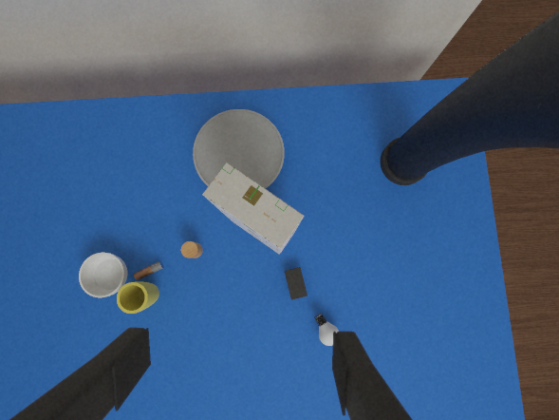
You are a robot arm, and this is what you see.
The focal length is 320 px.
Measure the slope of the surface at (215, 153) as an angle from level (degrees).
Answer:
Approximately 0 deg
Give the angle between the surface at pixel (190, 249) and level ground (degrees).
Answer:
Approximately 1 deg
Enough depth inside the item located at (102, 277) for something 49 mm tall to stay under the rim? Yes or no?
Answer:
No
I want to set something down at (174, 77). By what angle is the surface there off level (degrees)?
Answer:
Approximately 90 deg
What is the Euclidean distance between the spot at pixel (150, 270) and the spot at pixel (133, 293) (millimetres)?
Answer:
Approximately 46 mm
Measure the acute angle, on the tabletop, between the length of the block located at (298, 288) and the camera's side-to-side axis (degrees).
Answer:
Approximately 76 deg
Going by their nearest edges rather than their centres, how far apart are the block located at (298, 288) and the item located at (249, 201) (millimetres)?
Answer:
Approximately 31 mm
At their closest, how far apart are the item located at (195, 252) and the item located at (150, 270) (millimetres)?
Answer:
Approximately 48 mm
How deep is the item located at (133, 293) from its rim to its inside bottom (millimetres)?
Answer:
Approximately 60 mm
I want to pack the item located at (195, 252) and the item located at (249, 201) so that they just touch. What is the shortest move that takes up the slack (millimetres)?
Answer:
Approximately 72 mm
